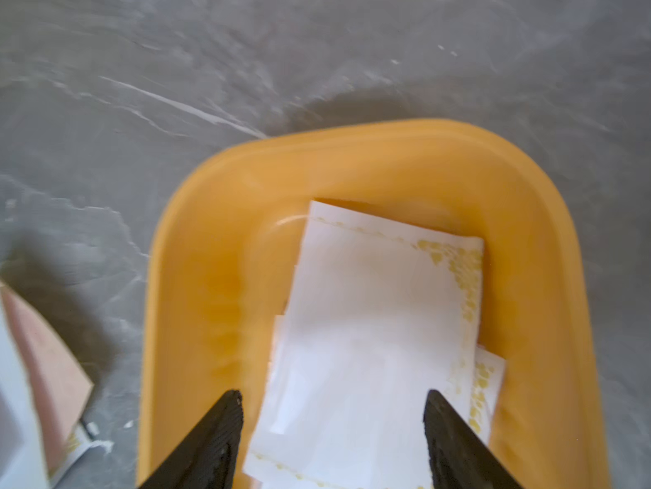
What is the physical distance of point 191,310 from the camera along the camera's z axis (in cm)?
13.5

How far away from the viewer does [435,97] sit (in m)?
0.18

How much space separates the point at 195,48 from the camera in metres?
0.23

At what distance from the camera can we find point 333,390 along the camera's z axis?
0.14 meters

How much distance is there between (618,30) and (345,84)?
0.16 m

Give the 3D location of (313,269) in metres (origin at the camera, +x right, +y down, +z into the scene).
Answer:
(-0.006, 0.013, 0.151)

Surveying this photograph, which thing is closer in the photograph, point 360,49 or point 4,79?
point 360,49

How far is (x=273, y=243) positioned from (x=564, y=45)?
0.680 feet

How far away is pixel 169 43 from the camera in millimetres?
235

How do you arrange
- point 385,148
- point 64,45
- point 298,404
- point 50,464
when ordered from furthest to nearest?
point 64,45 → point 50,464 → point 298,404 → point 385,148

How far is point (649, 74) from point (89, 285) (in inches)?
15.29

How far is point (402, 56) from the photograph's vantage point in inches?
7.46

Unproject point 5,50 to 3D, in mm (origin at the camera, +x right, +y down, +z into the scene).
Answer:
(-315, -177, 278)

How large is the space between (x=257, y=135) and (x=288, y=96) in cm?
3.4

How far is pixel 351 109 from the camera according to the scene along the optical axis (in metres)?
0.19

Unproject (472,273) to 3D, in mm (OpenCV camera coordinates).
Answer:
(74, 13, 141)

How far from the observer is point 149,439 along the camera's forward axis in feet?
0.36

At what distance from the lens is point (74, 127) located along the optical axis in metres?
0.24

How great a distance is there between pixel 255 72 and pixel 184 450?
223 millimetres

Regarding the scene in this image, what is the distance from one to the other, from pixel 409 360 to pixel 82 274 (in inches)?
9.80

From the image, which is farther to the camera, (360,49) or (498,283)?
(360,49)

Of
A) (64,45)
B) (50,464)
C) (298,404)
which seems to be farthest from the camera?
(64,45)
